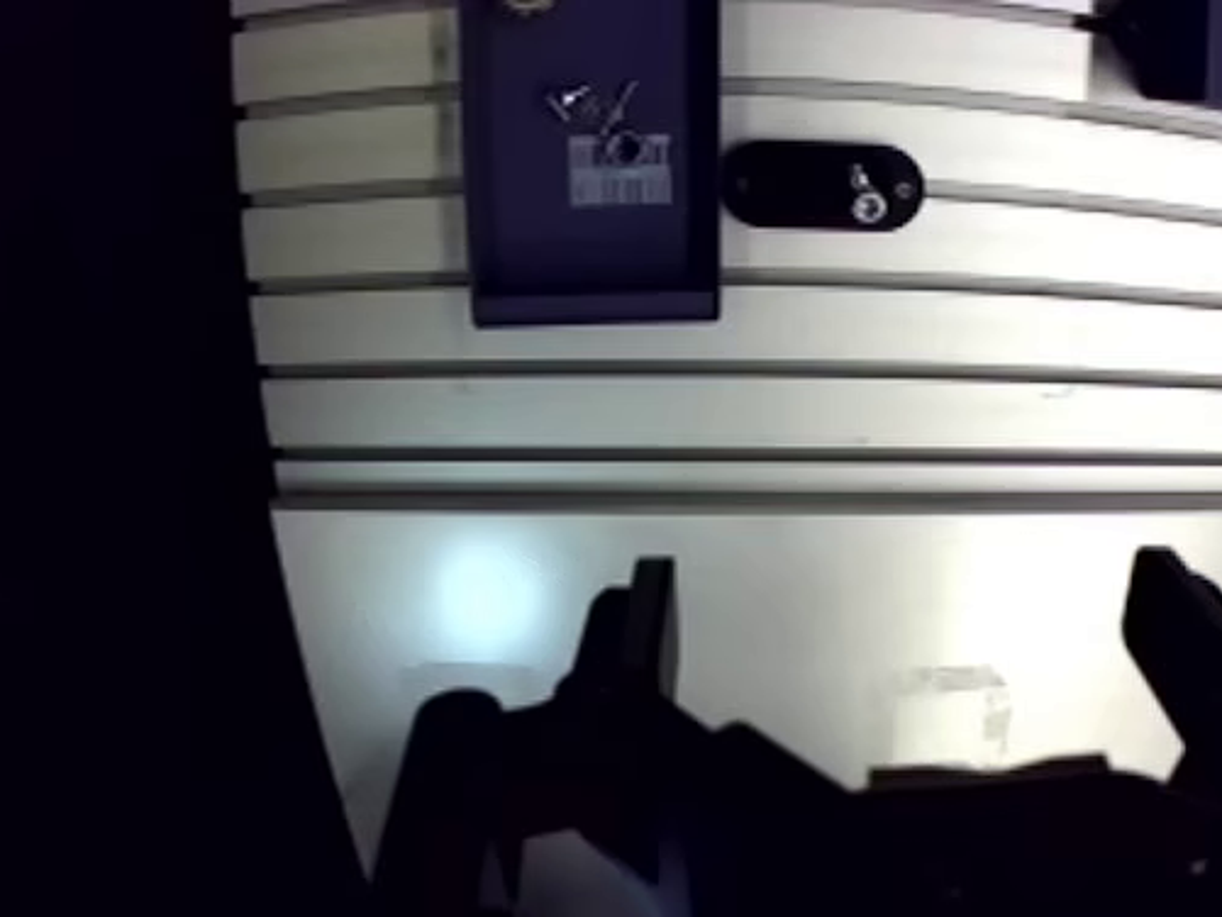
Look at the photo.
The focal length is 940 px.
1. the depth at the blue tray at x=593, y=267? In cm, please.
Roughly 47.1 centimeters.
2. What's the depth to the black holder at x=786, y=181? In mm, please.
Roughly 455 millimeters.
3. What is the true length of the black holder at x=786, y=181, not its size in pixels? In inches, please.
Roughly 4.0 inches.
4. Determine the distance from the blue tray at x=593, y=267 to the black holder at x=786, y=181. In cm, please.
Roughly 10.8 centimeters.
